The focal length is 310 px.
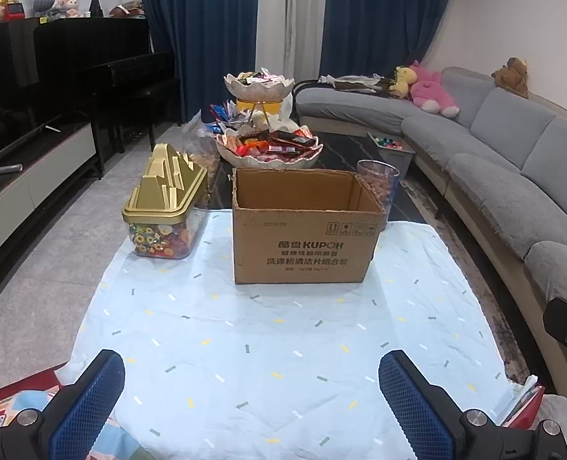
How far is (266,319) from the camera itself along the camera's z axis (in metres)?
0.465

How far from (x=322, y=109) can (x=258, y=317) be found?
6.124 feet

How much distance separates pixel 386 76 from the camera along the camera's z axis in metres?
2.588

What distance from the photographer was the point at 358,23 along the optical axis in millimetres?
2317

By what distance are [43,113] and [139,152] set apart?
2.737ft

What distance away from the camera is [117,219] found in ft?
4.495

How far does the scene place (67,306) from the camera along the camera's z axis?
2.969ft

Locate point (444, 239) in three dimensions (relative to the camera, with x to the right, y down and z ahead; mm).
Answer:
(824, 29, 1439)

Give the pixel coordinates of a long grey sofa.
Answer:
[533, 158]

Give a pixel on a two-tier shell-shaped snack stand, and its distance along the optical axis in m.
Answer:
(259, 90), 0.747 m

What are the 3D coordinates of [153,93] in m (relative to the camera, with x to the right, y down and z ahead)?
(-0.894, -1.002, 1.923)

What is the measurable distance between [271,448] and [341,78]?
99.83 inches

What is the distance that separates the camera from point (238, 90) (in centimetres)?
75.8

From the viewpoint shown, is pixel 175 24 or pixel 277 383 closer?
pixel 277 383

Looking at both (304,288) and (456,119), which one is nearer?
(304,288)

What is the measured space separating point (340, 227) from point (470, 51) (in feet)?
9.863

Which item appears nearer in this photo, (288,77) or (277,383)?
(277,383)

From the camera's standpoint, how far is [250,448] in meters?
0.294

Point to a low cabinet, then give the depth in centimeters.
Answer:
(3, 194), 87.3 centimeters

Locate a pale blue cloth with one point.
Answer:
(281, 355)

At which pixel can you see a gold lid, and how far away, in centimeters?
(165, 211), 50.4 centimeters

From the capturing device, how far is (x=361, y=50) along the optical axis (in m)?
2.458
